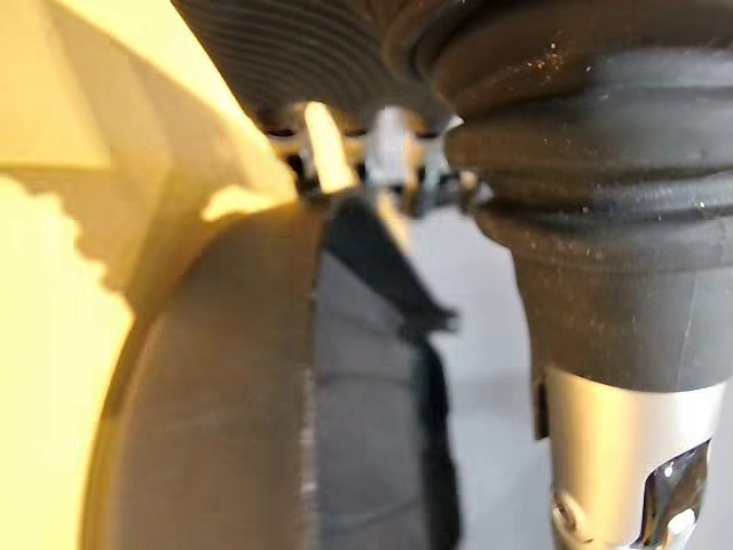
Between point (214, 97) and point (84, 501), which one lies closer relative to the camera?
point (84, 501)

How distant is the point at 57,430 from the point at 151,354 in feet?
0.068

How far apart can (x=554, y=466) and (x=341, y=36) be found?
98mm

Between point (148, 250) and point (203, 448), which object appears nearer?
point (203, 448)

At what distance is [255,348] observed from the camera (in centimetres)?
6.7

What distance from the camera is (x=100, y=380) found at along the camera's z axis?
0.247ft

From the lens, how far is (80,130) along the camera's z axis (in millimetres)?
74

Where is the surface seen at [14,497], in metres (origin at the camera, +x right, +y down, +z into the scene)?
(-0.063, 0.037, 0.059)

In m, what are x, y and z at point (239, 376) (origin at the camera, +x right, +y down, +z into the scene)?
(-0.026, 0.017, 0.065)

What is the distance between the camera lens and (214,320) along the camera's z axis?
73mm

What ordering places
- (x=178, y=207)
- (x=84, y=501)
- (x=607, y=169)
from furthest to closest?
(x=178, y=207), (x=84, y=501), (x=607, y=169)

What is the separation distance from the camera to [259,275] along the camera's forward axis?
0.077m

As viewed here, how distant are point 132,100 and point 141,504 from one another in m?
0.088

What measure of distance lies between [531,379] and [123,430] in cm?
7.9

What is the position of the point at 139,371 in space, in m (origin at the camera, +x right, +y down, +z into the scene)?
(-0.049, 0.018, 0.071)

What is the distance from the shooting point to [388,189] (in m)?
0.155

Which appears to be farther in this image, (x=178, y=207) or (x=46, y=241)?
(x=178, y=207)

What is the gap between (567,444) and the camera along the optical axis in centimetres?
6.2

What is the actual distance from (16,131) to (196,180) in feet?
0.140

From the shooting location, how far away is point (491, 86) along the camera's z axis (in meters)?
0.058

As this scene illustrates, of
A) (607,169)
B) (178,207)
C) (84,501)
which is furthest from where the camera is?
(178,207)

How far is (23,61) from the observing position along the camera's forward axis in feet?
0.210

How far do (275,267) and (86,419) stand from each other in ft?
0.162
